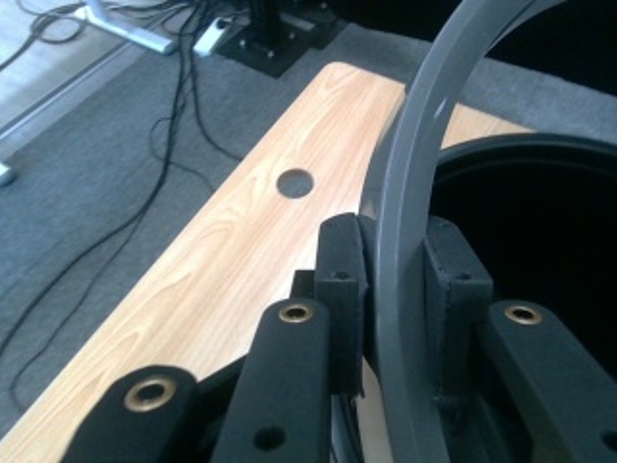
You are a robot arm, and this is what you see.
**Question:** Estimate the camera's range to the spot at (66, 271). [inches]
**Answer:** It's 47.9 inches away.

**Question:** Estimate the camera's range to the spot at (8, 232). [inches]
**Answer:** It's 51.1 inches away.

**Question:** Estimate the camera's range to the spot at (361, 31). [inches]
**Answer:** It's 65.4 inches away.

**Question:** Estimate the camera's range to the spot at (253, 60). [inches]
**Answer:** It's 62.8 inches away.

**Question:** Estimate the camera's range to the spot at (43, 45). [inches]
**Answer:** It's 68.0 inches away.

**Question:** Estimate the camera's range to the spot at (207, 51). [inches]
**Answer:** It's 64.0 inches away.

